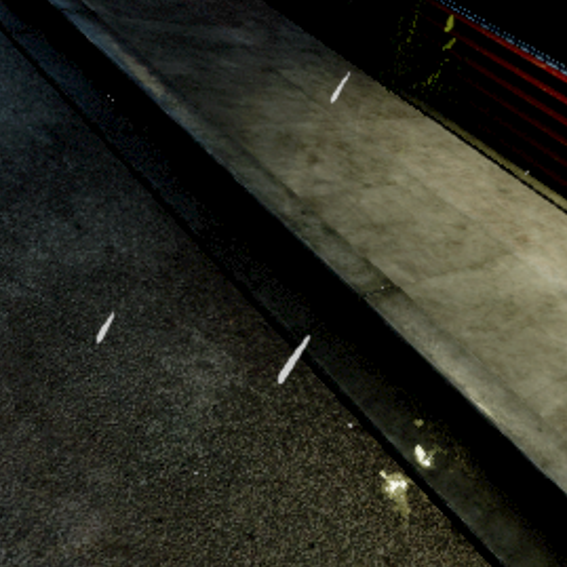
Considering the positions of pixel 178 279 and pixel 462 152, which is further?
pixel 462 152

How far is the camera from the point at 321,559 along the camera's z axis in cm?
280

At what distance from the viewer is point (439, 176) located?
5614 mm

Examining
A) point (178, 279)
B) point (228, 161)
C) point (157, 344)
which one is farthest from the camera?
point (228, 161)

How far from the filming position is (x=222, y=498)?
2.93m

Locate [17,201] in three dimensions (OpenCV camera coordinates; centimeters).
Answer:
(-155, -49, 426)

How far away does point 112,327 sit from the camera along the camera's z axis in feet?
11.8

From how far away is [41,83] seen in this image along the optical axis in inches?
220

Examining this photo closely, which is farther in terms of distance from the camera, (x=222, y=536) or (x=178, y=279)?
(x=178, y=279)

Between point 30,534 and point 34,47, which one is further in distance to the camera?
point 34,47

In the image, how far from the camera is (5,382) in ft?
10.4

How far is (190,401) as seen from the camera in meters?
3.33

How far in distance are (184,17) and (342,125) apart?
7.39ft

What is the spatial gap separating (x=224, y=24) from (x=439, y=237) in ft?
12.5

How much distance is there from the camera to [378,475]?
3225 millimetres

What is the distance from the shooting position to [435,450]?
3.35m

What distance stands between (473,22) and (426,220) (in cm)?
300

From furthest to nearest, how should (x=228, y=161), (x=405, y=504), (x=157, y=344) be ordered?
1. (x=228, y=161)
2. (x=157, y=344)
3. (x=405, y=504)

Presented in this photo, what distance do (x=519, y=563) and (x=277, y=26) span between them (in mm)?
6428

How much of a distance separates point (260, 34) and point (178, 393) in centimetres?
505

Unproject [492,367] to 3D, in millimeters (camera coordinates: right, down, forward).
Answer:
(1189, 475, 3680)

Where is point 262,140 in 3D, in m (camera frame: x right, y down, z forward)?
(-0.13, -1.10, 5.22)

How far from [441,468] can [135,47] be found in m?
4.50
